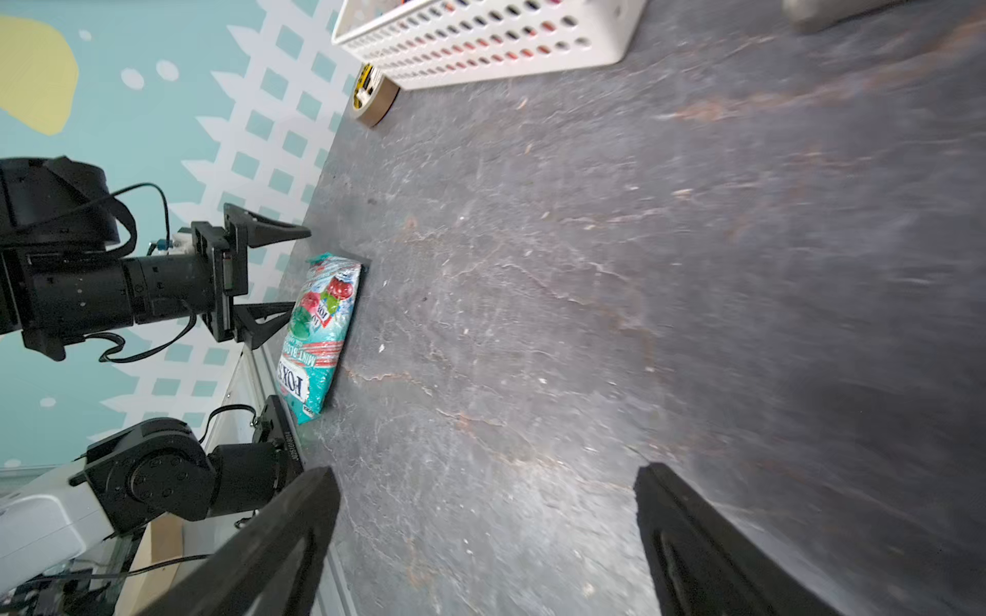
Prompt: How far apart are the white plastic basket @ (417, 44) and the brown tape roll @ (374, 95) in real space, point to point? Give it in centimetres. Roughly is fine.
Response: about 15 cm

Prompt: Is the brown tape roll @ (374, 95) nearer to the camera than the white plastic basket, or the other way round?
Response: the white plastic basket

